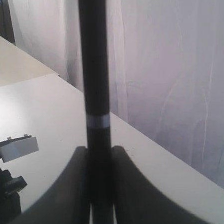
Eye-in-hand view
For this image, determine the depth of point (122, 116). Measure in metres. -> 0.930 m
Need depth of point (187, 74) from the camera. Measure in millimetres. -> 607 mm
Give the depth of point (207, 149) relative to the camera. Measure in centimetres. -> 62.6 cm
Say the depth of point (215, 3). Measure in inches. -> 19.4 in
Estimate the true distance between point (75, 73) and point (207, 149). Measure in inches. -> 29.8 in
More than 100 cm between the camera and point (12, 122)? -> no
